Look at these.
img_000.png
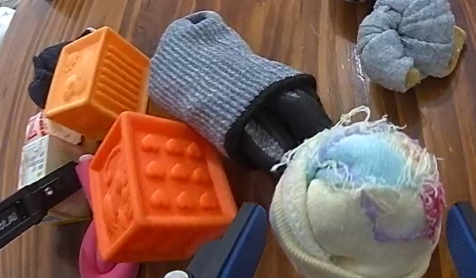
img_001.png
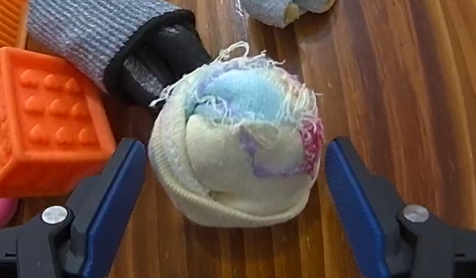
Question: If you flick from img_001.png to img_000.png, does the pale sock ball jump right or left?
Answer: right

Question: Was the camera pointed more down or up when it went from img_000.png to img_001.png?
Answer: down

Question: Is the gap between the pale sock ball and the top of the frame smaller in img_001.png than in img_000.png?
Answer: yes

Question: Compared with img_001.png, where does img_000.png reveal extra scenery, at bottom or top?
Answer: top

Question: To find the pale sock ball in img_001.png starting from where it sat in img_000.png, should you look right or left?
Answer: left

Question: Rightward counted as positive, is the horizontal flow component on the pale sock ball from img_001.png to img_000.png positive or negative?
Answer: positive

